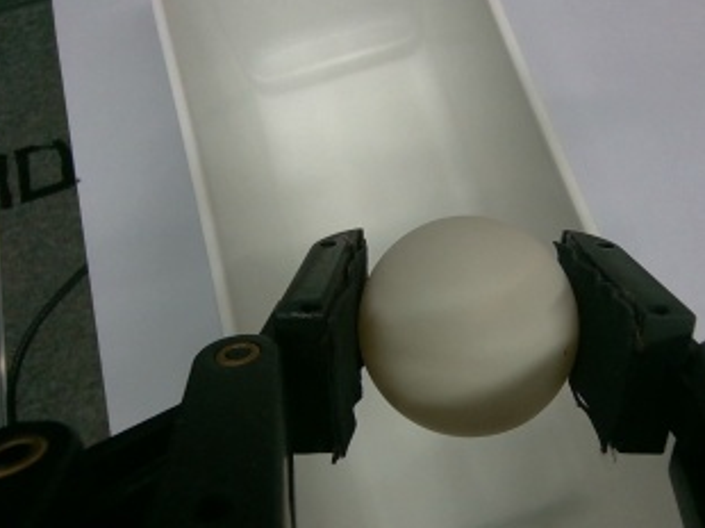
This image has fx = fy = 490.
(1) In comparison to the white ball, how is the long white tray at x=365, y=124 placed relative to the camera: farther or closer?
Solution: farther
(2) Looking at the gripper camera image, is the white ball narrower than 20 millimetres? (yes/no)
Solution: No
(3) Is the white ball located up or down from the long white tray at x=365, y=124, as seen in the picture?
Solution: down
